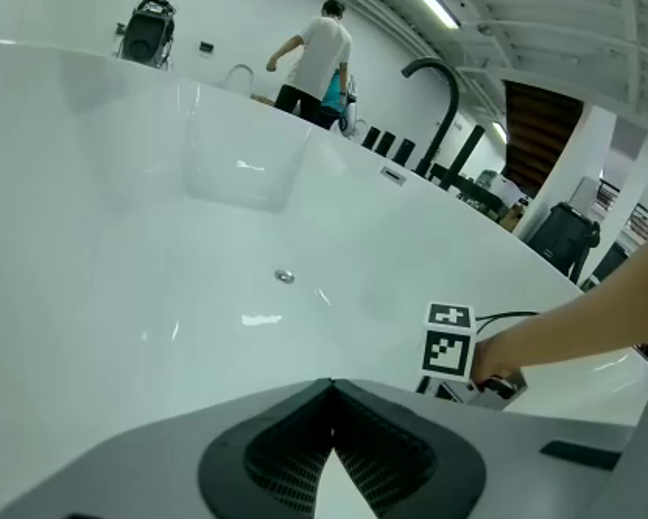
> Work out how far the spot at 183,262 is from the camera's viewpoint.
60.5 cm
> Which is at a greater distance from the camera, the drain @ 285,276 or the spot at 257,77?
the spot at 257,77
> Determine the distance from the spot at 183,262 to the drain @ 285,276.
31.0 cm
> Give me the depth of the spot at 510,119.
336.5 cm
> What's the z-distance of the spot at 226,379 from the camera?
40.4 cm
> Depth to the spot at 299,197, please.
101.7 cm
